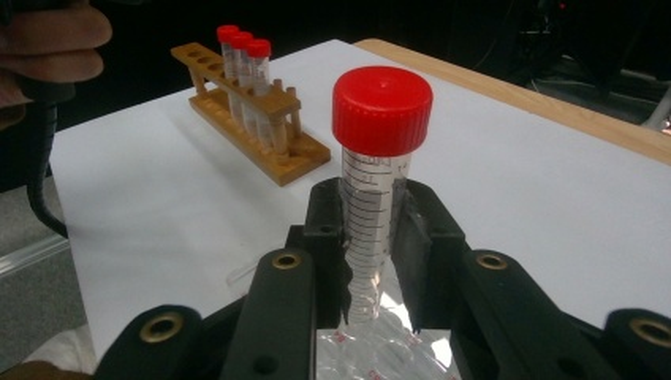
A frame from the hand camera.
Q: Which is nearer to the camera, would you say: point x=159, y=298 or the red-capped tube seen at x=377, y=182?
A: The red-capped tube seen at x=377, y=182 is closest.
Q: Give me the depth of point x=614, y=94. Report lengths in inches.
A: Around 64.8 inches.
Q: Estimate how far from the lens point x=591, y=231 is. Report lengths in inches.
A: Point x=591, y=231 sits about 11.2 inches away.
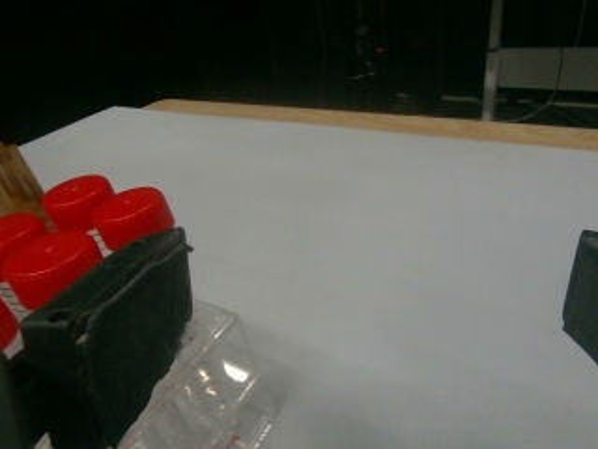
Q: Which is nearer to the camera, would you say: point x=238, y=418 or point x=449, y=81?
A: Point x=238, y=418 is closest.
Q: Give me the depth of the red caps seen at x=53, y=247. Report lengths in inches.
A: Around 4.3 inches.
Q: Estimate how far from the lens point x=498, y=169 is. Report lengths in inches.
A: Point x=498, y=169 sits about 13.4 inches away.
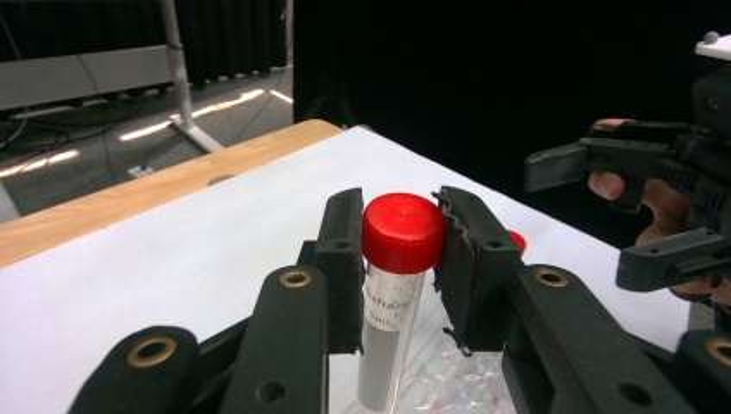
Q: Which is nearer to the camera, would you say: the red cap seen at x=400, y=233 or point x=254, y=25?
A: The red cap seen at x=400, y=233 is closest.
Q: Give me the depth of point x=176, y=228. Report lengths in inches.
A: Around 15.5 inches.
Q: Estimate how far from the lens point x=59, y=31 is. Report lengths in inches.
A: Point x=59, y=31 sits about 61.1 inches away.
